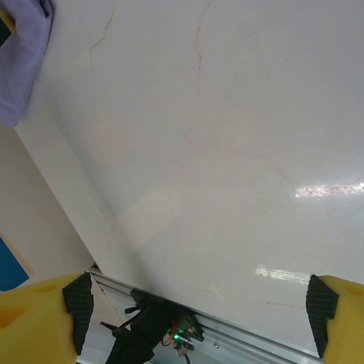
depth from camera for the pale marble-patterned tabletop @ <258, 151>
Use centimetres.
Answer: 25.2
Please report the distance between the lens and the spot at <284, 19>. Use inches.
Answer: 7.4
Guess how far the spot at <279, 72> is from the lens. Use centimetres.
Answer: 20.6
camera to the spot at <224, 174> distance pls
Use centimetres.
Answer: 29.3
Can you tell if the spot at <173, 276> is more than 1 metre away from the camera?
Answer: no
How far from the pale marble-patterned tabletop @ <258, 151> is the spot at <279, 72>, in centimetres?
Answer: 6.9
